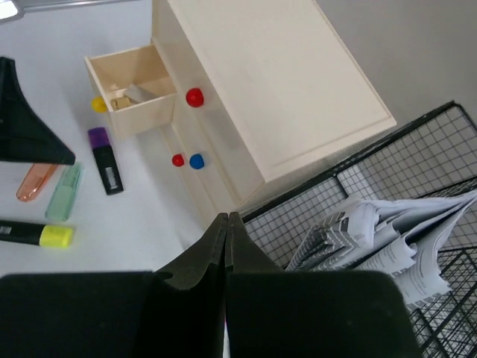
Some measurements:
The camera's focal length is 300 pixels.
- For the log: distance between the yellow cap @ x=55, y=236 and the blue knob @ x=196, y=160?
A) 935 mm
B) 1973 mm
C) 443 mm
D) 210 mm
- D)
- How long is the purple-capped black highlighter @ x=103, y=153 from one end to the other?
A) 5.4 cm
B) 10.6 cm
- B)
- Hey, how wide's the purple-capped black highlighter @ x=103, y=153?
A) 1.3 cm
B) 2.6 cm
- B)
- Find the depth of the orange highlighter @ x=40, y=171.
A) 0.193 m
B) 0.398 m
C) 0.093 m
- B)
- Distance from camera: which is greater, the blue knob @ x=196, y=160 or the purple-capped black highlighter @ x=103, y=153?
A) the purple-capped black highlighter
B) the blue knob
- A)
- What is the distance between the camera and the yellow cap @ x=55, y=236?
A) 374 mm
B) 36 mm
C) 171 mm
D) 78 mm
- A)
